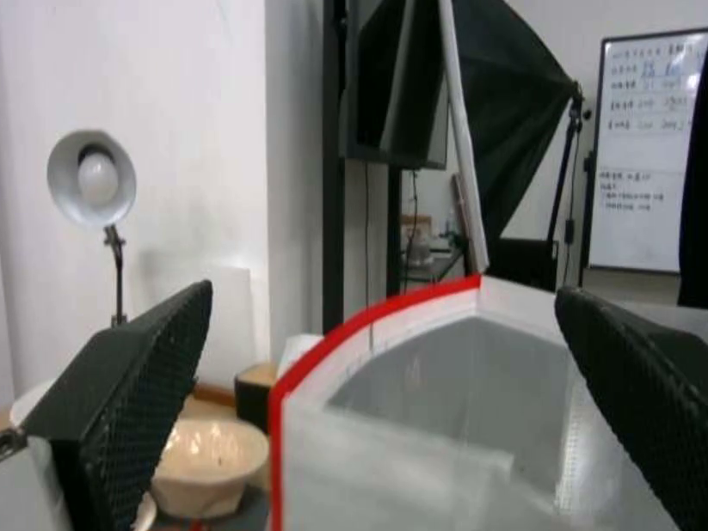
Prompt: Next: point (660, 242) or point (126, 198), which is closer to the camera?
Response: I'd say point (126, 198).

Prompt: Next: point (600, 473) or point (555, 23), which is closer to the camera?
Response: I'd say point (600, 473).

Prompt: Next: point (567, 56) or point (387, 259), which is closer to the camera?
Response: I'd say point (387, 259).

Prompt: For the log: distance between point (387, 259) and point (660, 242)?
Response: My estimate is 1.55 m.

Prompt: Determine the distance from point (126, 198) to point (567, 56).
Response: Estimated: 2.45 m.

Prompt: From the camera, how far is point (630, 127)?
Response: Roughly 2.09 m from the viewpoint.

